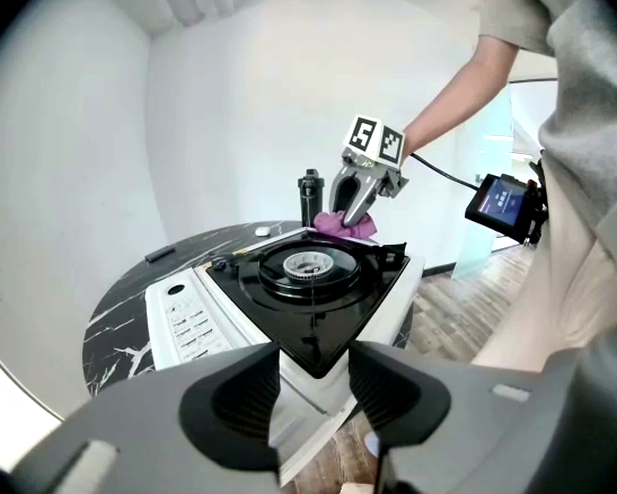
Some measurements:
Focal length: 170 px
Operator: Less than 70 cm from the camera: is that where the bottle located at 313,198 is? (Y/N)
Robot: Y
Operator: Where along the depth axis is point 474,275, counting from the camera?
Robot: It's about 154.3 cm away.
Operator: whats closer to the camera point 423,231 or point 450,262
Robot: It looks like point 423,231 is nearer.
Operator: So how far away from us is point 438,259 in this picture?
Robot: It's 152.6 cm away.
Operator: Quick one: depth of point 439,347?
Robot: 86.7 cm from the camera.
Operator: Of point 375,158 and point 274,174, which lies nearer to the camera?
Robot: Point 375,158.
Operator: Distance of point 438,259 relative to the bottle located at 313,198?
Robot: Estimated: 170.1 cm.
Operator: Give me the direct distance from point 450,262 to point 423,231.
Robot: ~69.9 cm
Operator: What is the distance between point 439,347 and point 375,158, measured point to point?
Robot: 131.0 cm or so.
